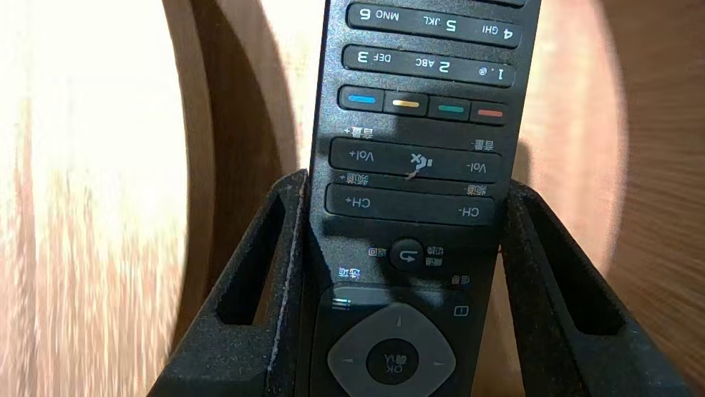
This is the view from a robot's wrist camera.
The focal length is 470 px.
Point [565, 89] further away than point [623, 350]?
yep
Tell me the distance from the viewpoint to point [676, 253]. Answer in inches. Roughly is fine. Reply in plain English.
Looks like 7 inches.
Point [508, 89] is how far from the camera, in inches? Roughly is fine. Reply in plain English.
Point [508, 89] sits about 4 inches away.
farther from camera: point [439, 356] than point [605, 158]?
nope
I need to know if point [592, 107] is closer than 5 inches to the camera.
nope
